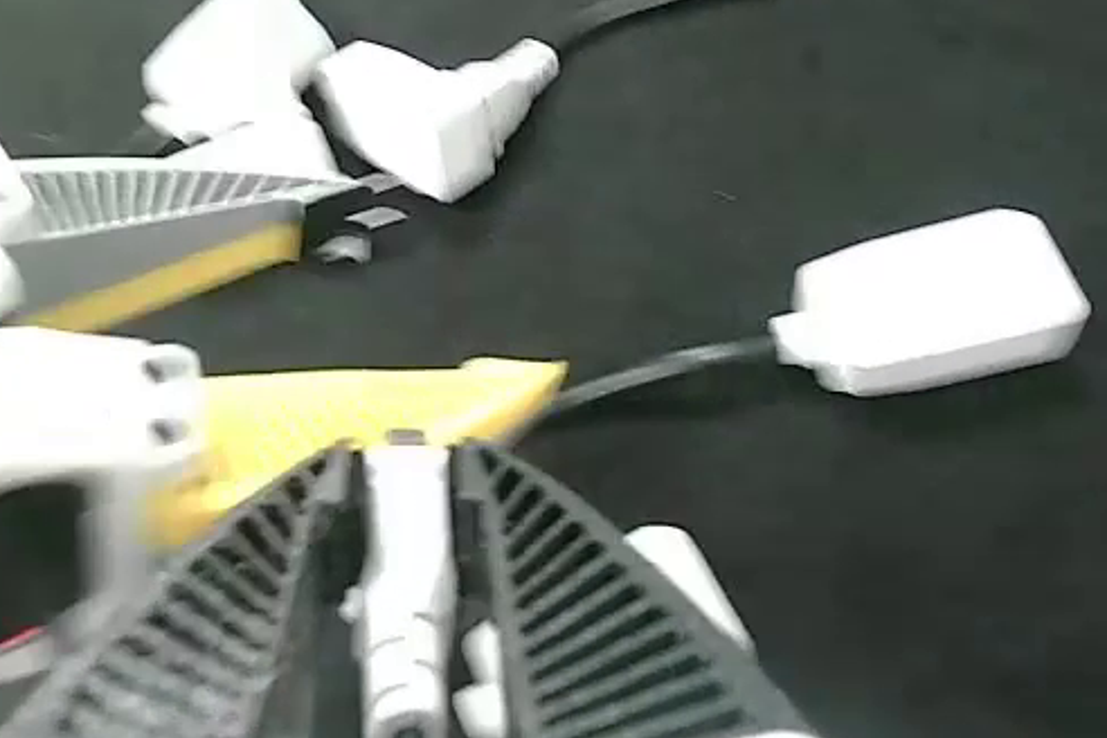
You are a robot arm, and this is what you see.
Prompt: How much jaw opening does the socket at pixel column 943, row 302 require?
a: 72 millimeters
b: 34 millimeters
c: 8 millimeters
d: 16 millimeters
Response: b

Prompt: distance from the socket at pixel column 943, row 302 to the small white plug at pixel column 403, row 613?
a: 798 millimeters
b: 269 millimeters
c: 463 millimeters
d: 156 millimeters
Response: d

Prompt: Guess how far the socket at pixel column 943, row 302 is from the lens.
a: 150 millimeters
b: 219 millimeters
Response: b

